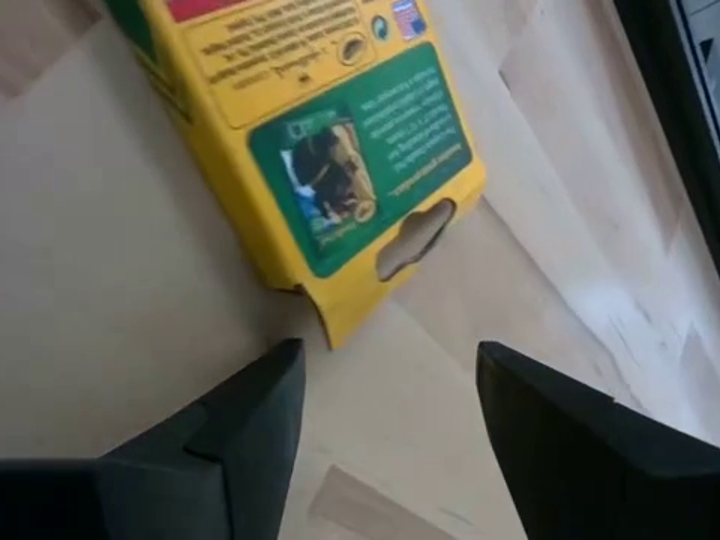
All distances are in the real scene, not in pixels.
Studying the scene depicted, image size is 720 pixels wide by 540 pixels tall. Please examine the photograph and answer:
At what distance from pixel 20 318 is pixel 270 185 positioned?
0.048 metres

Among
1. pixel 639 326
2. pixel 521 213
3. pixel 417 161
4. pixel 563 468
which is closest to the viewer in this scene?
pixel 563 468

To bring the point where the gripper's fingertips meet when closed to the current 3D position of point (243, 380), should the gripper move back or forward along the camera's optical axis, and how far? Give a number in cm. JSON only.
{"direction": "back", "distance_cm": 2.7}

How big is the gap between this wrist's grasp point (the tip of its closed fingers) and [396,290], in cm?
2.6

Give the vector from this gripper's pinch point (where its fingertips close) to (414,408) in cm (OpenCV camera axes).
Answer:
(0.8, 1.9, 2.6)

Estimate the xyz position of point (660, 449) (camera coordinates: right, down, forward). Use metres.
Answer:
(0.037, 0.022, 0.061)

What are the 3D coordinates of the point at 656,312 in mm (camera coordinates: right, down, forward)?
(154, 22, 255)

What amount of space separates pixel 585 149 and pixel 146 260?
180 mm

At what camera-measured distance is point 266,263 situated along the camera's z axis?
0.330 feet

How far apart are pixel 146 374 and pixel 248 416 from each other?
0.030 m

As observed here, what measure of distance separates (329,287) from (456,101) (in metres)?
0.064

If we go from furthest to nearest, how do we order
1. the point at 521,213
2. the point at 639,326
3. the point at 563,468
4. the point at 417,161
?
the point at 639,326, the point at 521,213, the point at 417,161, the point at 563,468

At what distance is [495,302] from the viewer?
0.160 meters

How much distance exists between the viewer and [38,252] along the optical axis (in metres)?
0.077

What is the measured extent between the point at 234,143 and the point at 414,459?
9.8 cm

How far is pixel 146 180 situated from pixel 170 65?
2.1 centimetres

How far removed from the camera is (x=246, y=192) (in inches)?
3.66

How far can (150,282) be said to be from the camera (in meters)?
0.089

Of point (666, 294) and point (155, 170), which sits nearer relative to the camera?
point (155, 170)

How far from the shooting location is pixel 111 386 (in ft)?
0.277

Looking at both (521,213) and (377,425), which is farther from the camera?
(521,213)

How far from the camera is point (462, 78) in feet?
0.483

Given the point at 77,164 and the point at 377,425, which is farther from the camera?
the point at 377,425

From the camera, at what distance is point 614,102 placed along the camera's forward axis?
0.714 feet

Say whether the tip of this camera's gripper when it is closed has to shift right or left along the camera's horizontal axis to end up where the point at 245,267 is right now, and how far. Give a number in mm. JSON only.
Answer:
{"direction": "left", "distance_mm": 31}

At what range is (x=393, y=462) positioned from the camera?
131 millimetres

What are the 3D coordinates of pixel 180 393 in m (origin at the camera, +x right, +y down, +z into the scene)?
(-0.035, 0.024, 0.092)
